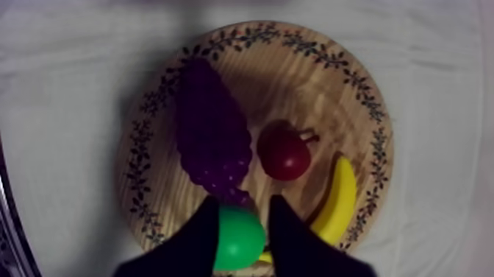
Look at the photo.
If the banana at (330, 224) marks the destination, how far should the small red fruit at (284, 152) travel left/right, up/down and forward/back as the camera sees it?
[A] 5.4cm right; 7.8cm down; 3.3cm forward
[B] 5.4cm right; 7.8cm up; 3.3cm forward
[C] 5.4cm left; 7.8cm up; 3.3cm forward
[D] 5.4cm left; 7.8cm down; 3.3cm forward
A
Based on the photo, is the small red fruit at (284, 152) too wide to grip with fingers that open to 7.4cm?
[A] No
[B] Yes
A
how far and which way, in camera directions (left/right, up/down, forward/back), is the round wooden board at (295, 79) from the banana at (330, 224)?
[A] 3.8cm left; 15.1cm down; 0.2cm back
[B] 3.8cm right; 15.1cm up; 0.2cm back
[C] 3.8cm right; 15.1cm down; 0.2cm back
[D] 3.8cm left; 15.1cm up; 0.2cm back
D
